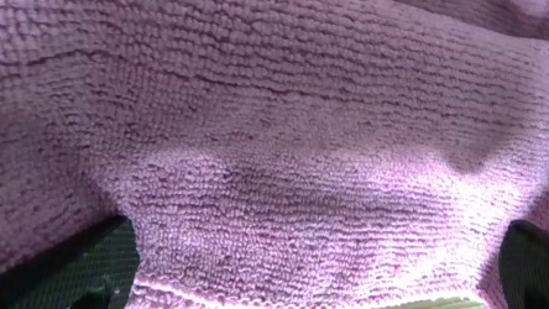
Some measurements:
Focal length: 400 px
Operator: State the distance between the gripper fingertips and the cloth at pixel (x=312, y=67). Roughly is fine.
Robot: 4cm
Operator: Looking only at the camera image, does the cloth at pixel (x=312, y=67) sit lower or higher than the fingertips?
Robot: higher
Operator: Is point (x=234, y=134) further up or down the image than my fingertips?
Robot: up
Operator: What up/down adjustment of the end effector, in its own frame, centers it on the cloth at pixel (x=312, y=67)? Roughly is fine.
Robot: up 4cm
